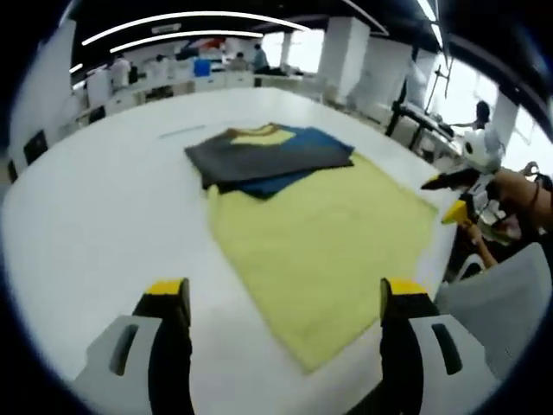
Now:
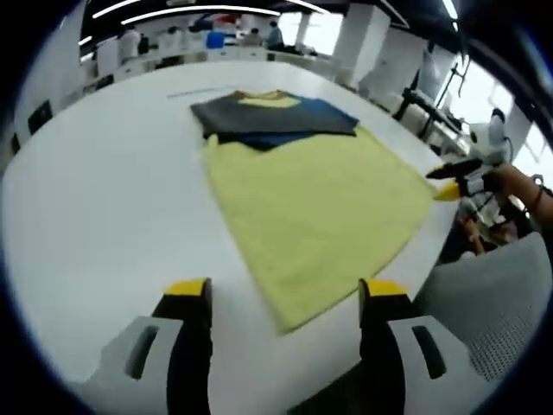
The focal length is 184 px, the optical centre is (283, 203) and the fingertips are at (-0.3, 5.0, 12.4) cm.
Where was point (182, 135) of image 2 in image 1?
[179, 183]
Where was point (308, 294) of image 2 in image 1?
[324, 337]
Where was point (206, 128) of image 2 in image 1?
[204, 178]
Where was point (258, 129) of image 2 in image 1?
[257, 174]
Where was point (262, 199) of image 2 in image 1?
[270, 253]
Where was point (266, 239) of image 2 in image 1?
[280, 293]
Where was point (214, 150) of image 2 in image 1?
[216, 202]
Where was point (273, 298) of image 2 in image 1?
[293, 345]
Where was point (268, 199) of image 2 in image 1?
[276, 252]
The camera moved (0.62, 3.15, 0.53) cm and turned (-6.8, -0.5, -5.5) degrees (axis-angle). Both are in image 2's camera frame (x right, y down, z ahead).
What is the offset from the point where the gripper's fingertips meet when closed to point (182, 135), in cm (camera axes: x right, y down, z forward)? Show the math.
Match in image 1: (179, 183)
Lens distortion: too large to triangulate
Estimated depth ≈ 23.1 cm
Right of the camera ≈ -15.0 cm
Down from the camera ≈ -10.1 cm
From the fingertips = (right, down, depth) - fingertips = (-15.0, -10.1, 23.1) - (-0.3, 5.0, 12.4) = (-14.7, -15.1, 10.7) cm
If I closed now, would that point be between the fingertips? no
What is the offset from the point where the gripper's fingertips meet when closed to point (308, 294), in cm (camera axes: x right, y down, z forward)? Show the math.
Match in image 1: (324, 337)
Lens distortion: too large to triangulate
Estimated depth ≈ 13.1 cm
Right of the camera ≈ 1.9 cm
Down from the camera ≈ 7.1 cm
From the fingertips = (right, down, depth) - fingertips = (1.9, 7.1, 13.1) - (-0.3, 5.0, 12.4) = (2.2, 2.1, 0.7) cm
If I closed now, would that point be between the fingertips? no
